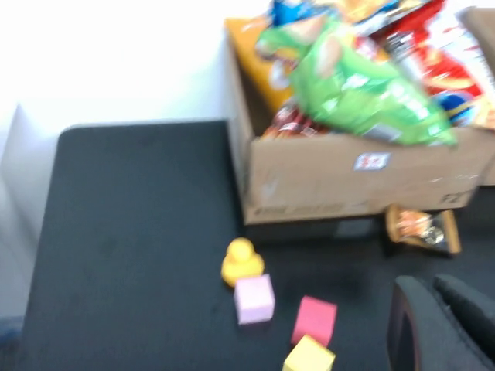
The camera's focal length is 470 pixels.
Q1. Estimate the packet @ (354, 94)'s real width, not how big it looks in the image. Answer in a sentence.
A1. To grasp the packet @ (354, 94), the gripper must open about 8.0 centimeters.

Q2. what length is the packet @ (354, 94)
Answer in a sentence.
A2. The longest visible dimension of the packet @ (354, 94) is 19.0 centimeters.

Q3. What's the depth to the packet @ (354, 94)? Answer in a sentence.
A3. The packet @ (354, 94) lies at roughly 44.7 centimeters from the camera.

